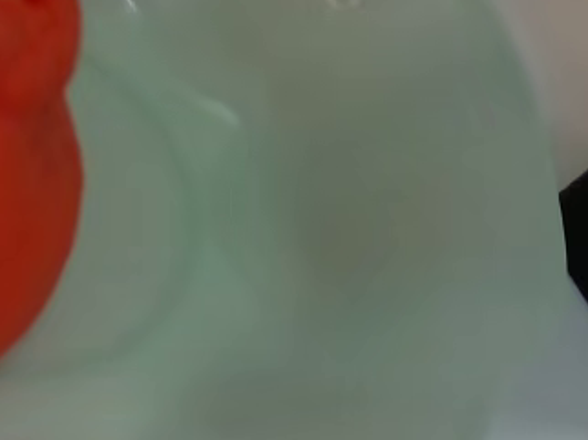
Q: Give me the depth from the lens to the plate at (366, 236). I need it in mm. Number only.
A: 269
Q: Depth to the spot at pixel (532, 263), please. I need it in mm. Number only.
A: 236
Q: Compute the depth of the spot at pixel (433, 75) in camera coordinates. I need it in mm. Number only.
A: 269
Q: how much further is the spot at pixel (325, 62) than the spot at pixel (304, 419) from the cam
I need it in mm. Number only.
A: 52
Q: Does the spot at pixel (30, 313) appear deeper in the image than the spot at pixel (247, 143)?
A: nope
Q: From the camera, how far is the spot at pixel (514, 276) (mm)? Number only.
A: 237
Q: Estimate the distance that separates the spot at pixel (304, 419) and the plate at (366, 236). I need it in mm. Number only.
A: 55
